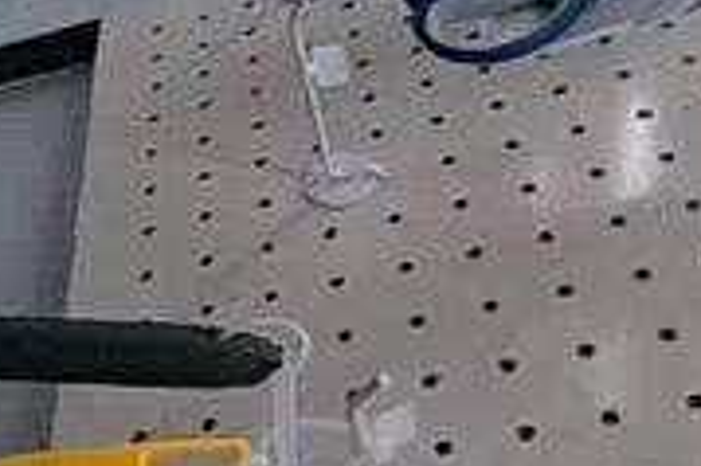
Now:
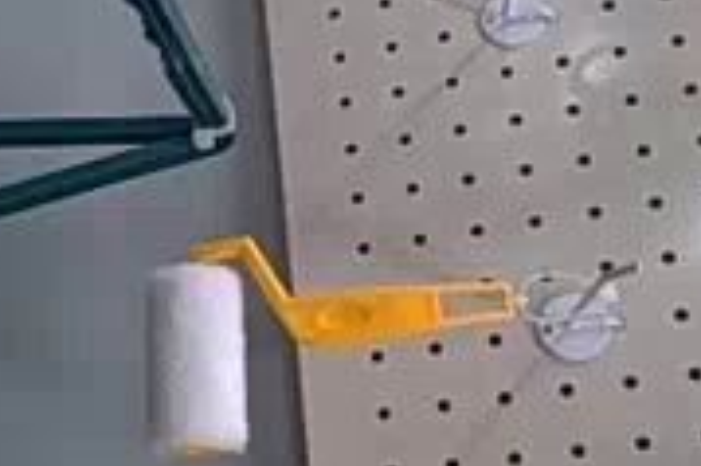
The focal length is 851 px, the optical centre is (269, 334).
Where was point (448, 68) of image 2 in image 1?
[264, 233]
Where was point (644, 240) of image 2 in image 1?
[494, 412]
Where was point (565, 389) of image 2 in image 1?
out of view
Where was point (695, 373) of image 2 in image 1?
out of view
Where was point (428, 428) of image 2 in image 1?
out of view
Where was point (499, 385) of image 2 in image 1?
out of view
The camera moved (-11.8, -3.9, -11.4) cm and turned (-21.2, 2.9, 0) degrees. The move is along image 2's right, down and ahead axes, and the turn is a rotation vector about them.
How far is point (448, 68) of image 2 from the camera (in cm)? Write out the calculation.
Same point in image 1: (264, 233)
Lens distortion: small
Corrected for the turn = (264, 233) rotated by (21.2, -2.9, 0) degrees = (217, -118)
Shift in x = 217 − 448 = -231 px
Pixels from centre = 217 − 269 = -52 px
Depth = (focal length × move right − pixels from centre × move ahead) / shift = (851 × (-11.8) − (-52) × (-11.4)) / (-231) = (-10041.8 − 592.8) / (-231) = -10634.6 / (-231) = 46.0 cm
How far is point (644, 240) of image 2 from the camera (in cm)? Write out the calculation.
Same point in image 1: (494, 412)
Lens distortion: small
Corrected for the turn = (494, 412) rotated by (21.2, -2.9, 0) degrees = (455, 92)
Shift in x = 455 − 644 = -189 px
Pixels from centre = 455 − 269 = 186 px
Depth = (focal length × move right − pixels from centre × move ahead) / shift = (851 × (-11.8) − 186 × (-11.4)) / (-189) = (-10041.8 − (-2120.4)) / (-189) = -7921.4 / (-189) = 41.9 cm
